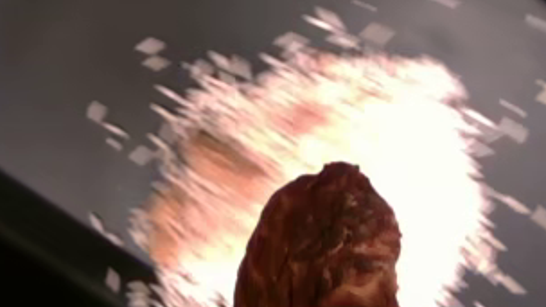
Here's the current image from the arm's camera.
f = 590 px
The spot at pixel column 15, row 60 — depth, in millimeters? 181mm
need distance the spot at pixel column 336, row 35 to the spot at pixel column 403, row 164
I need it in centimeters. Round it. 5cm
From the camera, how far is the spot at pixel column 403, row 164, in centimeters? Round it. 18cm
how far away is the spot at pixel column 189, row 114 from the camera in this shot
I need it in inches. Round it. 7in
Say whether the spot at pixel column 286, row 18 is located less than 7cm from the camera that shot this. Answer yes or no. No
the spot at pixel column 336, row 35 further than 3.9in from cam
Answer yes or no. Yes
